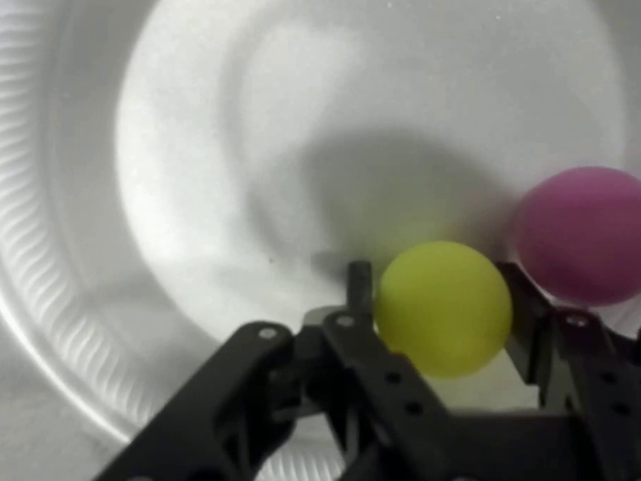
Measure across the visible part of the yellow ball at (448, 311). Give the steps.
True span: about 4.0 cm
Edge pixels: (388, 265), (499, 350)
Span in pixels = sqrt((499 - 388)^2 + (350 - 265)^2) = 140 px
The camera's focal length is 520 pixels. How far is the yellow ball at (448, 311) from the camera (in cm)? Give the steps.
Depth = focal length * true span / span in pixels = 520 * 4.0 / 140 = 14.9 cm
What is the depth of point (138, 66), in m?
0.144
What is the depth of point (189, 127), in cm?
15.1
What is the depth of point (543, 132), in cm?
16.1
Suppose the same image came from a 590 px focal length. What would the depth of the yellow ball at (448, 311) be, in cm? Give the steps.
Depth = focal length * true span / span in pixels = 590 * 4.0 / 140 = 16.9 cm
